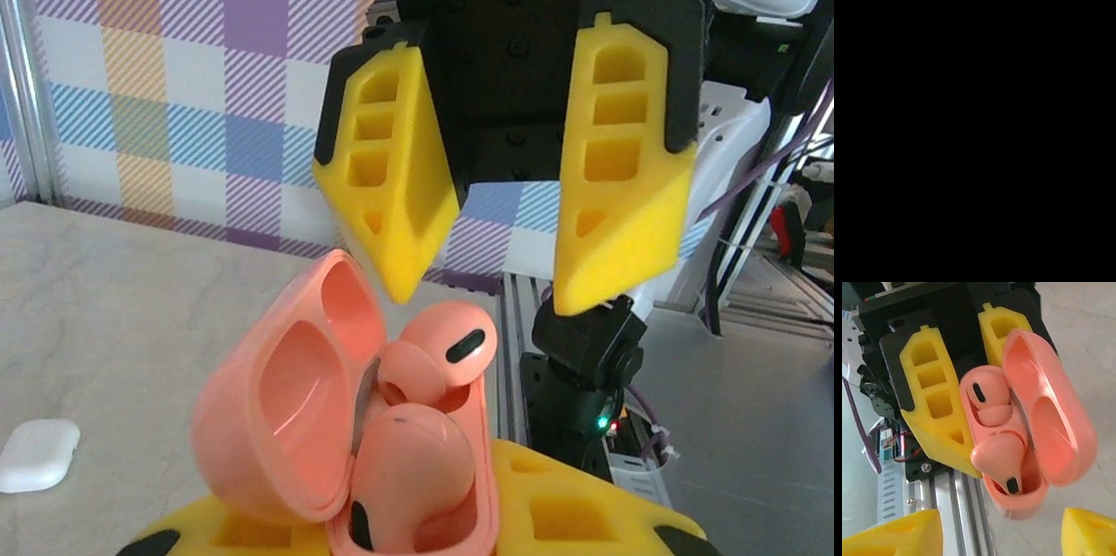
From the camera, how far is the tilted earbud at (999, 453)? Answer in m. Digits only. 0.107
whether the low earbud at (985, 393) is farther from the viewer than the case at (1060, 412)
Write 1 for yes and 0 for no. 1
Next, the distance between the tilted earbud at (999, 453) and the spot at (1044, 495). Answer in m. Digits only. 0.020
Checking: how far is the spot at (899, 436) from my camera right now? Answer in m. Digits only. 0.491
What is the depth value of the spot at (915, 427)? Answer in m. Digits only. 0.128
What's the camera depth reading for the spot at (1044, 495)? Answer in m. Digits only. 0.105
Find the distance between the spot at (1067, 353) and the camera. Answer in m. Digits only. 0.508
